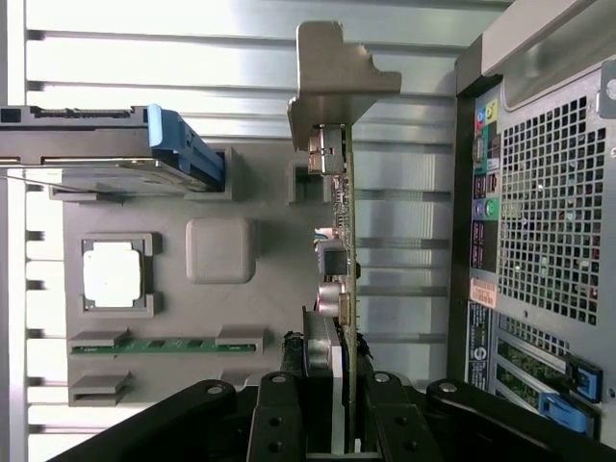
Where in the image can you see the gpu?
(342, 242)

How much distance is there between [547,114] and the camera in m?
0.210

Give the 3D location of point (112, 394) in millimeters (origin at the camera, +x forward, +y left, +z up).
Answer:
(283, 147, -120)

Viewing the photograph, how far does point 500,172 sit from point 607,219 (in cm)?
9.6

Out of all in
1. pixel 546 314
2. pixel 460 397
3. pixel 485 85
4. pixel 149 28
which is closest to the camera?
pixel 460 397

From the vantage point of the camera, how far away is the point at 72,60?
0.302 meters

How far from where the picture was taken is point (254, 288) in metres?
0.305

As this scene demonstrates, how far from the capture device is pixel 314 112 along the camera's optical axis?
0.111 m

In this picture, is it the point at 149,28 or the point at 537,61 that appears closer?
the point at 537,61

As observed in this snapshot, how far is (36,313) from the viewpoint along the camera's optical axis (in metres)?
0.306

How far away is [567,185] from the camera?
0.636ft

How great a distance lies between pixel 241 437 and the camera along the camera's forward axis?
0.098 meters

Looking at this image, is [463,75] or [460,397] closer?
[460,397]

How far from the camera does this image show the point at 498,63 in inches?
9.35

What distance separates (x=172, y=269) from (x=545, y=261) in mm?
257

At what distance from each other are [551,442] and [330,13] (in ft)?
1.045

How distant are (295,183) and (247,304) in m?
0.108

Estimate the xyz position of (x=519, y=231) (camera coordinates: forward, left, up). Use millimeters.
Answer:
(235, -132, 2)
